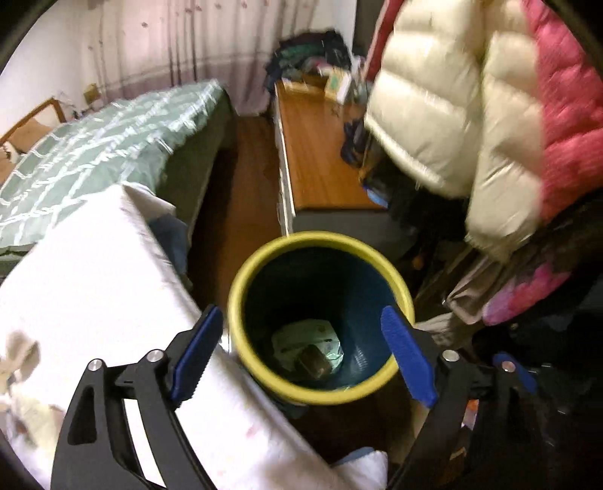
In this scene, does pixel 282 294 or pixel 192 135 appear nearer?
pixel 282 294

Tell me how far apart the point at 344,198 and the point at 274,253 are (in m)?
0.351

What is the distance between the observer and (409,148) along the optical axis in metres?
0.302

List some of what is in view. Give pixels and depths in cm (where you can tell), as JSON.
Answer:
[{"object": "white-clothed table", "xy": [94, 271]}, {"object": "green bed", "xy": [94, 151]}, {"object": "green-white wrapper", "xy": [302, 333], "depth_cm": 46.1}, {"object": "wooden bench", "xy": [317, 151], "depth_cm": 75.6}, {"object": "brown plastic tray", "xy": [313, 363], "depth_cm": 41.6}]

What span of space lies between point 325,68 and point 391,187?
1401 millimetres

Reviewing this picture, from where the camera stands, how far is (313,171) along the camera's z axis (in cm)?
67.1

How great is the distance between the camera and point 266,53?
182.5cm

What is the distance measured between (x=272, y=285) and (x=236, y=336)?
0.127 metres

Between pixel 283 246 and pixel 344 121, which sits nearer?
pixel 283 246

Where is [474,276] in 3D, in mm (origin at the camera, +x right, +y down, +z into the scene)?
(281, 45, 292)

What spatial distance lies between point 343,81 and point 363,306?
137.5 cm

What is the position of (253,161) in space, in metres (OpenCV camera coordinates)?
(-0.381, -0.721, 1.796)

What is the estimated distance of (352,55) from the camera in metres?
1.366

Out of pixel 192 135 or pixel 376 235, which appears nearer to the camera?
pixel 376 235

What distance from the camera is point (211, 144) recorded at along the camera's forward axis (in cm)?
125.7

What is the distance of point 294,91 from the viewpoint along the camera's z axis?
1.303 meters

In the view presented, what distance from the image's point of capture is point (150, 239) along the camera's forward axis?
27.0 centimetres

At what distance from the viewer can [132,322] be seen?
0.184 metres
